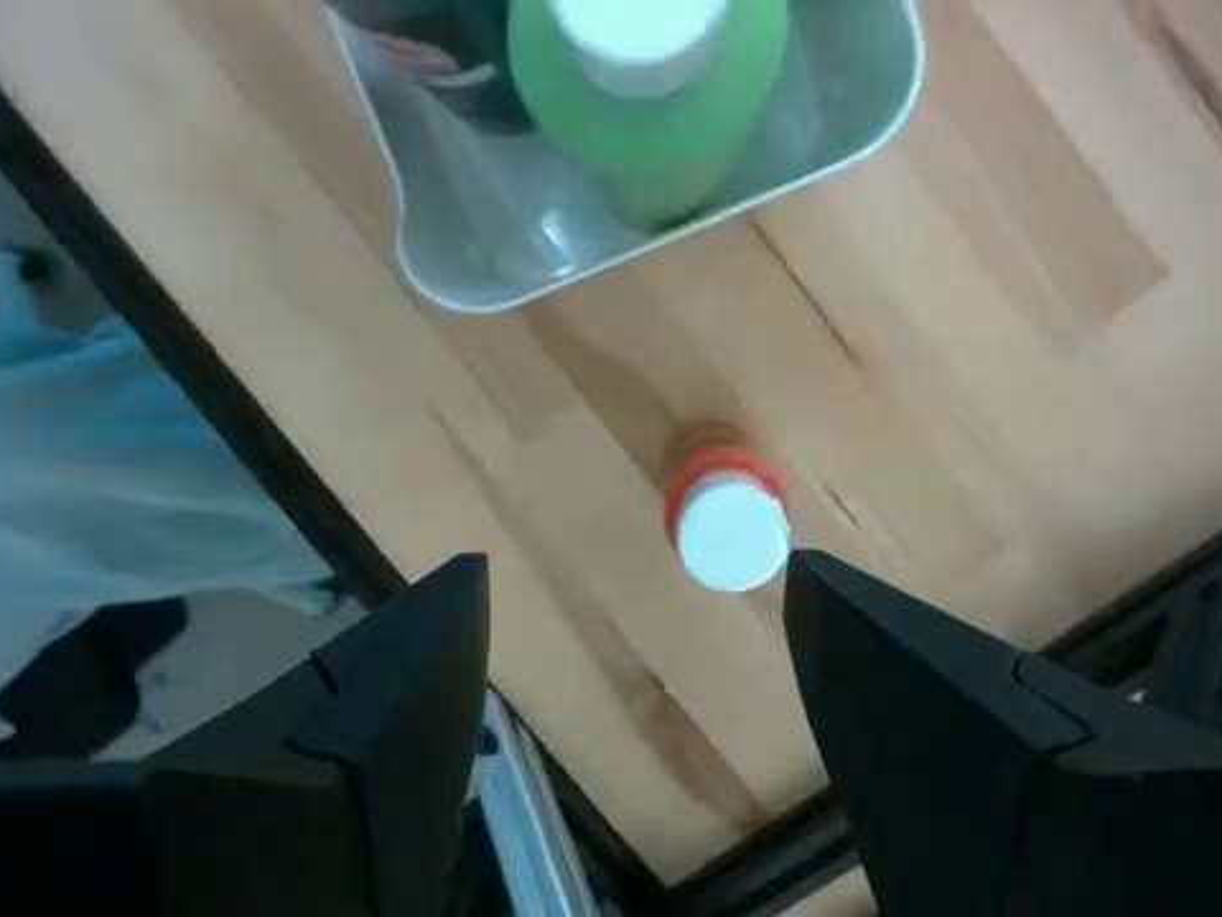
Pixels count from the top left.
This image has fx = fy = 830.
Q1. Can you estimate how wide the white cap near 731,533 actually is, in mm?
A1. Roughly 28 millimetres.

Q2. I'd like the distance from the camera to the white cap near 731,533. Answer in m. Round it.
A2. Roughly 0.20 metres.

